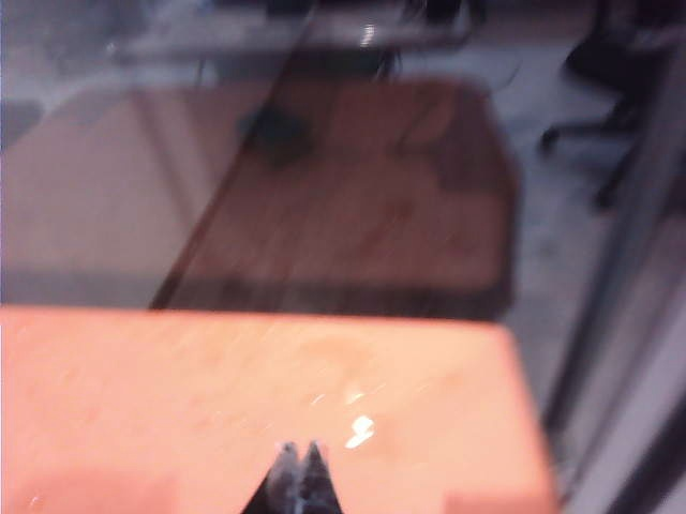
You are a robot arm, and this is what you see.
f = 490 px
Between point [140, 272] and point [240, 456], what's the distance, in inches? Close to 10.3 in.
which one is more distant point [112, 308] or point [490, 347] Probably point [112, 308].
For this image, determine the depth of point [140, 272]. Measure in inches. Estimated at 21.3 in.
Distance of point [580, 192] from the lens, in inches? 70.1 in or so.
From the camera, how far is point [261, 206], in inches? It's 24.2 in away.
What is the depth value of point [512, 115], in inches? Depth: 88.9 in.
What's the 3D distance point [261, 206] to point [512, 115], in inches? They're about 76.7 in apart.
